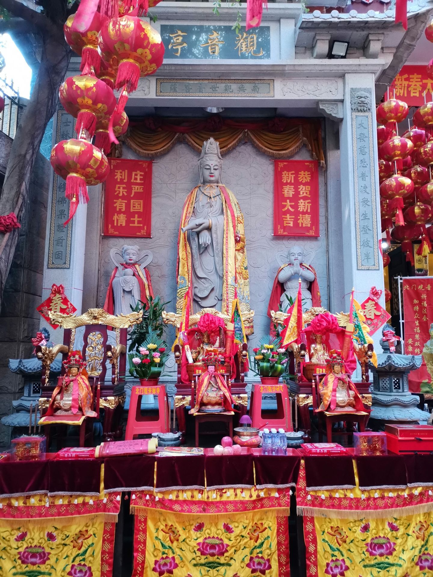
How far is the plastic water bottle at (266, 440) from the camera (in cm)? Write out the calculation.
Endpoints: (266, 428), (266, 454)
Physical span ≈ 15.9 cm
Apparent span = 454 - 428 = 26 px
Focal length ≈ 460 px
Distance = focal length * physical span / apparent span = 460 * 15.9 / 26 = 281.3 cm
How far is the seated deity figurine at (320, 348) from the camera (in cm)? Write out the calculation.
Endpoints: (318, 334), (318, 364)
Physical span ≈ 27.6 cm
Apparent span = 364 - 334 = 30 px
Distance = focal length * physical span / apparent span = 460 * 27.6 / 30 = 423.2 cm
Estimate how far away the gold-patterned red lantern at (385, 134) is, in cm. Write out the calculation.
Endpoints: (379, 125), (379, 146)
Physical span ≈ 29.3 cm
Apparent span = 146 - 125 = 21 px
Distance = focal length * physical span / apparent span = 460 * 29.3 / 21 = 641.8 cm
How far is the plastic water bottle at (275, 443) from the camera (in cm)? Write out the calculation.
Endpoints: (274, 428), (275, 454)
Physical span ≈ 15.9 cm
Apparent span = sqrt((275 - 274)^2 + (454 - 428)^2) = 26 px
Distance = focal length * physical span / apparent span = 460 * 15.9 / 26 = 281.3 cm
